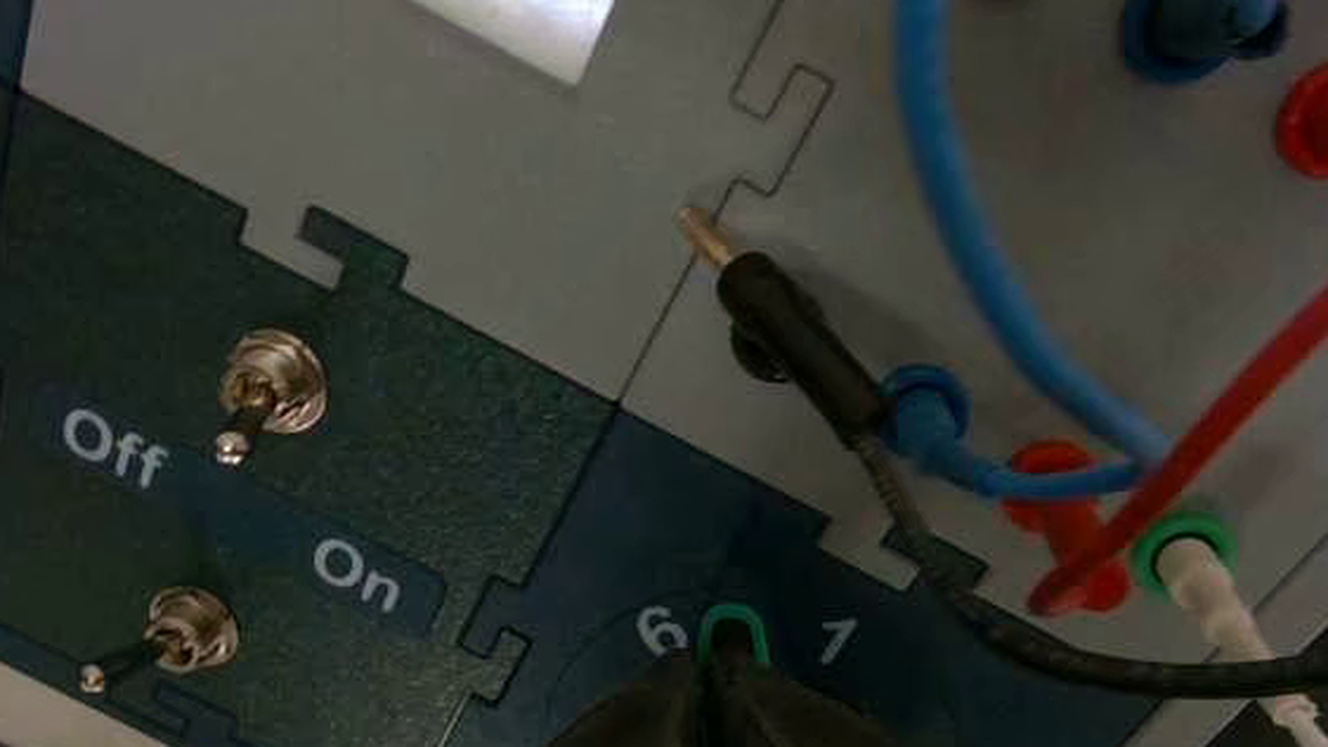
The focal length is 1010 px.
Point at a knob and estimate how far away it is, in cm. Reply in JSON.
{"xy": [272, 381], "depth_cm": 15.3}
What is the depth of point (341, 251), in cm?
14.9
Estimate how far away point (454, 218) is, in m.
0.14
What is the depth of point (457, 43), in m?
0.13
